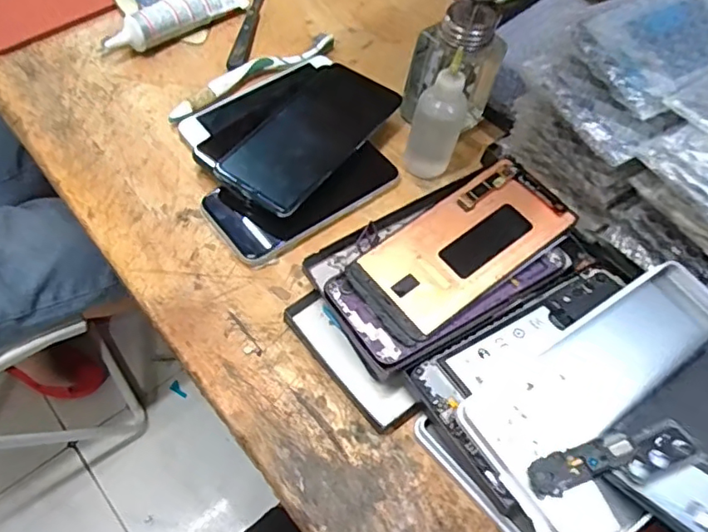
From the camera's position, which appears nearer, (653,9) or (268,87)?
(653,9)

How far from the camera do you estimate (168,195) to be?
1.429 ft

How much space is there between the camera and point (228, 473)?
3.273 feet

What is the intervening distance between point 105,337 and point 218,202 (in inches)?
29.55

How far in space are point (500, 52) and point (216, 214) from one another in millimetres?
245

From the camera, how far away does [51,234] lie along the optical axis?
2.046 ft

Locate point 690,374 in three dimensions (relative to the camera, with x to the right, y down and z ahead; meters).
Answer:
(0.193, 0.064, 0.351)

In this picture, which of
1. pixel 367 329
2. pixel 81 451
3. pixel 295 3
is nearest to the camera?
pixel 367 329

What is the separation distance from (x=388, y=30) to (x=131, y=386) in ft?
2.597

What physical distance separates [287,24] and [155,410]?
747 millimetres

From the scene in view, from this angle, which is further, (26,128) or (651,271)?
(26,128)

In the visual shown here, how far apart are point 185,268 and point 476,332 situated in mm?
209

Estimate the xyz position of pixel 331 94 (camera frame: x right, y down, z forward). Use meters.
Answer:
(-0.020, -0.138, 0.473)

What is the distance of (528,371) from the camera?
354mm

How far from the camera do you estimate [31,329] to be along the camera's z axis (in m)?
0.618

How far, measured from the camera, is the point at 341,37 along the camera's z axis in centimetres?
55.2

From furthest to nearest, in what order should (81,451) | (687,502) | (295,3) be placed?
1. (81,451)
2. (295,3)
3. (687,502)

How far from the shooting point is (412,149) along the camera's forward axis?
45.3cm

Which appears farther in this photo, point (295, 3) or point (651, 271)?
point (295, 3)

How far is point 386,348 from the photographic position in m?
0.362

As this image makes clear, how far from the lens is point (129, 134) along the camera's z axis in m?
0.460

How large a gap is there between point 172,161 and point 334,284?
17.6cm

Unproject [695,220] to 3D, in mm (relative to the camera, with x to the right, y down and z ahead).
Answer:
(195, -25, 356)
